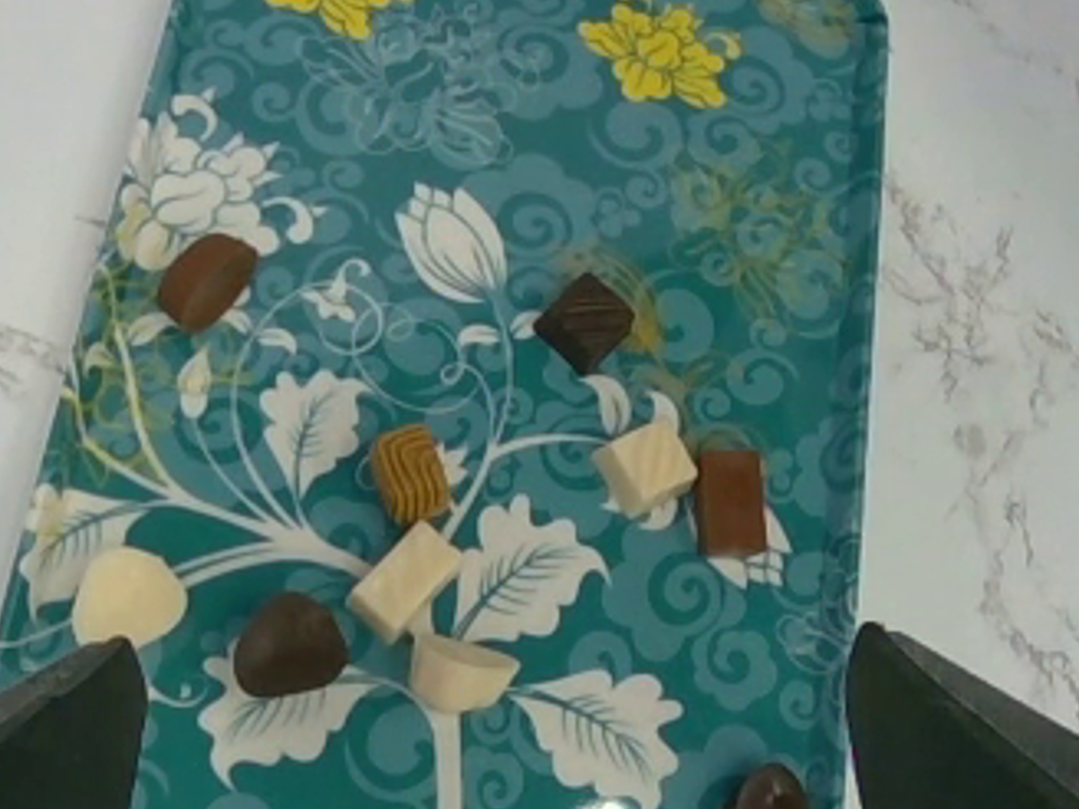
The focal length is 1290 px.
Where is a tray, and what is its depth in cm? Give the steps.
Pixel: (458, 93)
Endpoints: (82, 323), (859, 464)
Size in pixels = sqrt((859 - 82)**2 + (464 - 323)**2) = 790 px
Real size ~ 26.7 cm
Distance from the camera = focal length * real size / size in pixels = 1290 * 26.7 / 790 = 43.6 cm
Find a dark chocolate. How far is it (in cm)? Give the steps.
Pixel: (590, 320)
Endpoints: (558, 351), (614, 291)
Size in pixels = sqrt((614 - 558)**2 + (351 - 291)**2) = 82 px
Real size ~ 2.8 cm
Distance from the camera = focal length * real size / size in pixels = 1290 * 2.8 / 82 = 44.0 cm
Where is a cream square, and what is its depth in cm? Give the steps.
Pixel: (399, 587)
Endpoints: (369, 622), (445, 540)
Size in pixels = sqrt((445 - 369)**2 + (622 - 540)**2) = 112 px
Real size ~ 3.5 cm
Distance from the camera = focal length * real size / size in pixels = 1290 * 3.5 / 112 = 40.3 cm
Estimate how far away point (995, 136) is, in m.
0.518
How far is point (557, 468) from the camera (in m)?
0.436
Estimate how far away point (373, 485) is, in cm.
42.3
